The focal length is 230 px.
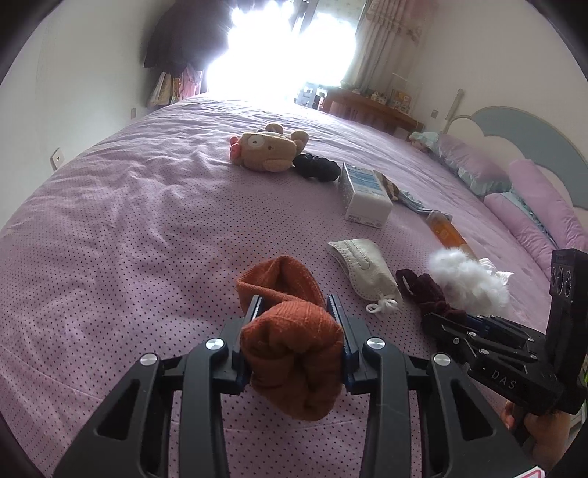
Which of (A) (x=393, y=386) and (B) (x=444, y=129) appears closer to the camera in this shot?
(A) (x=393, y=386)

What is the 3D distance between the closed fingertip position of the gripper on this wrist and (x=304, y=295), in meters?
0.009

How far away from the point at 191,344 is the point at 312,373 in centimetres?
8.1

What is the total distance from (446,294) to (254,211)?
0.235 metres

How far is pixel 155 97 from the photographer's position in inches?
52.52

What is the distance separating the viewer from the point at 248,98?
1036 mm

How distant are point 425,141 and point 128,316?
1.723 m

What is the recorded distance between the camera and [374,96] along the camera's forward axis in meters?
1.932

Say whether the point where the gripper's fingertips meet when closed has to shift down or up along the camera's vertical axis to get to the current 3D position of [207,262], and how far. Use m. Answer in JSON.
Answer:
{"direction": "up", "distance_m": 0.022}

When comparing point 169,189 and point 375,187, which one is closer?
point 169,189

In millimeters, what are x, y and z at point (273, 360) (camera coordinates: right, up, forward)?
(-7, -40, 72)

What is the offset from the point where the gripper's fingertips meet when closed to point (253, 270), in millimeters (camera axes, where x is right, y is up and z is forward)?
(-25, 20, 2)

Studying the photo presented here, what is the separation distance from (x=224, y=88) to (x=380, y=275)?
2678mm

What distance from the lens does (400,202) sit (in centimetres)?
37.3

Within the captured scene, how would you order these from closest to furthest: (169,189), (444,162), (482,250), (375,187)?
(169,189), (375,187), (482,250), (444,162)

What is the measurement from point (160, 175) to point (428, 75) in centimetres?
271.6

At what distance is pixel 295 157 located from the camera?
33.3cm

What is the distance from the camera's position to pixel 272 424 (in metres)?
0.095

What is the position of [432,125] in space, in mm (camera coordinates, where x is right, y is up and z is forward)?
(1349, 1178, 1687)

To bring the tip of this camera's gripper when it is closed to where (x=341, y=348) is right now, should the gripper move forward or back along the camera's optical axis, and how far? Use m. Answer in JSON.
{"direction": "back", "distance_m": 0.050}

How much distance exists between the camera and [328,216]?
262 mm

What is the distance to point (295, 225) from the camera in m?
0.233

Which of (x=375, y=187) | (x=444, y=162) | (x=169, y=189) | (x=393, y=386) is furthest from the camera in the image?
(x=444, y=162)

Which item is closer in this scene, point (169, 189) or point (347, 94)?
point (169, 189)

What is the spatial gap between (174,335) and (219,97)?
1121 millimetres

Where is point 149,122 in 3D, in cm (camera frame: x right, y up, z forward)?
(-36.0, 30.4, 41.2)

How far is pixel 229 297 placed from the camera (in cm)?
15.2
